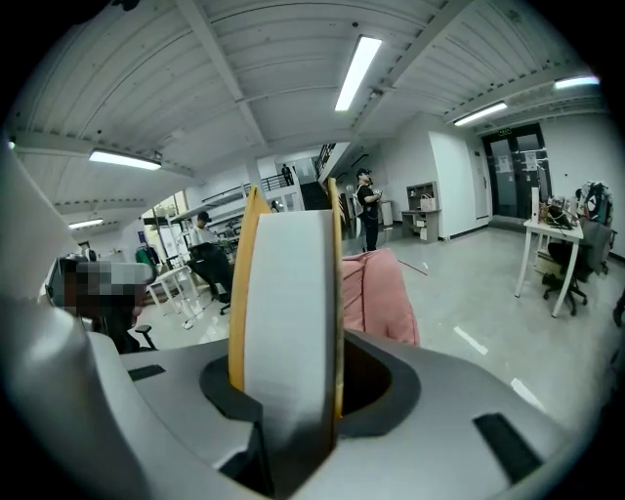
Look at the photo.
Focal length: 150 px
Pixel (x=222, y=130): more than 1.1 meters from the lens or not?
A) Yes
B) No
A
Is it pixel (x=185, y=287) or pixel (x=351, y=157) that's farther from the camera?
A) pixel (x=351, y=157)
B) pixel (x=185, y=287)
A
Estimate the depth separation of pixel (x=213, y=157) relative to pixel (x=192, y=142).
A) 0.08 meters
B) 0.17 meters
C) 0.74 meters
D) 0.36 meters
C
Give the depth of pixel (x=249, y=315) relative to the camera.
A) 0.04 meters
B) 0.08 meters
B
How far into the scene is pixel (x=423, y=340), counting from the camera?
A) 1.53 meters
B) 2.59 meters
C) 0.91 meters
C
